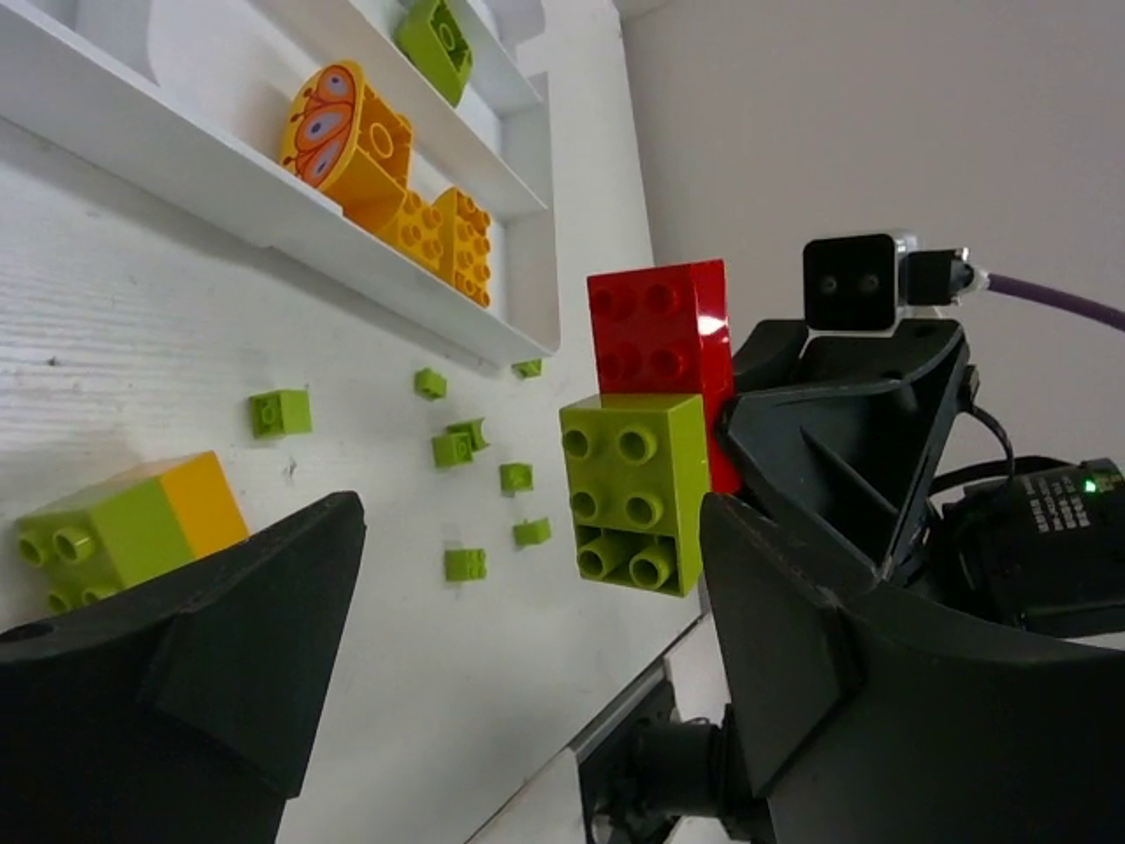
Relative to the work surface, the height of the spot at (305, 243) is 20 mm.
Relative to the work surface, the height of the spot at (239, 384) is 0 mm.
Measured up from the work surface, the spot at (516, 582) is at 0 mm.
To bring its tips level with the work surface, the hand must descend 133 mm.
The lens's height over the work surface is 202 mm.
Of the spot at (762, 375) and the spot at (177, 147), the spot at (762, 375) is higher.
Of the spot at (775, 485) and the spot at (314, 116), the spot at (775, 485) is higher.
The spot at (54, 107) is 19 mm above the work surface.
